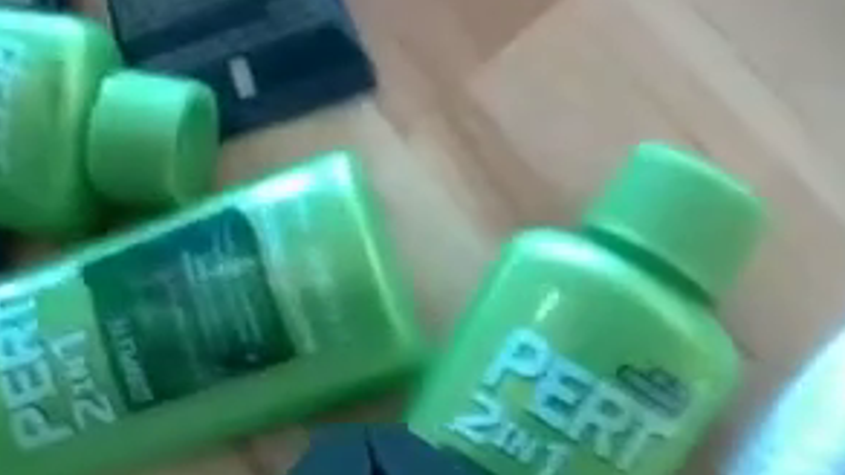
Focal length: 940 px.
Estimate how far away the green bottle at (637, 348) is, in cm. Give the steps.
True size ≈ 3.7 cm
Opposite edges: (500, 254), (722, 407)
Size in the image = √((722 − 500)² + (407 − 254)²) = 270 px
Depth = focal length × true size ÷ size in the image = 940 × 3.7 ÷ 270 = 12.9 cm
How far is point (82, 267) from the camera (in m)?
0.151
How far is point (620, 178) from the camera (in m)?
0.135
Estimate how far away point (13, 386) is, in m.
0.149
